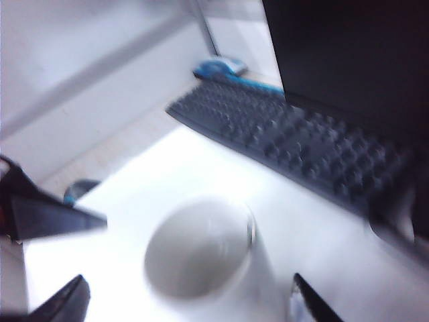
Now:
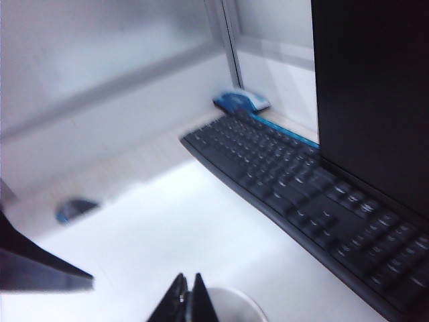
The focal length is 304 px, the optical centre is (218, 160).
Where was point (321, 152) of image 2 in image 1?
[285, 88]
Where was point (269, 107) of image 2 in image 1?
[246, 69]
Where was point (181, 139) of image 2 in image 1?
[166, 110]
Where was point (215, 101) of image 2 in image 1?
[195, 72]
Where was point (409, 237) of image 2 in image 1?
[370, 147]
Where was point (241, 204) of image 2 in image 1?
[227, 154]
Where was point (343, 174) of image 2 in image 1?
[305, 102]
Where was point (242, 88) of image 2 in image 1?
[219, 55]
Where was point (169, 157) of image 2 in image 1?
[159, 130]
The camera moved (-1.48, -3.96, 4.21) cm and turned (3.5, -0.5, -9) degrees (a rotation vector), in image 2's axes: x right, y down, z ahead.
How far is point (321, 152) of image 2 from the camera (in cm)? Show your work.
Same point in image 1: (285, 88)
Lens distortion: small
With the camera's turn undone = (285, 88) rotated by (-3.5, 0.5, 9) degrees = (296, 119)
Disparity in y = 119 - 152 = -33 px
Pixels from centre = 119 - 160 = -41 px
Depth = (focal length * move down - pixels from centre * move ahead) / disparity = (304 * (-3.96) - (-41) * 4.21) / (-33) = (-1203.84 - (-172.61)) / (-33) = -1031.23 / (-33) = 31.2 cm
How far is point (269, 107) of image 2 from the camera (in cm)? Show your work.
Same point in image 1: (246, 69)
Lens distortion: small
With the camera's turn undone = (246, 69) rotated by (-3.5, 0.5, 9) degrees = (260, 94)
Disparity in y = 94 - 107 = -13 px
Pixels from centre = 94 - 160 = -66 px
Depth = (focal length * move down - pixels from centre * move ahead) / disparity = (304 * (-3.96) - (-66) * 4.21) / (-13) = (-1203.84 - (-277.86)) / (-13) = -925.98 / (-13) = 71.2 cm
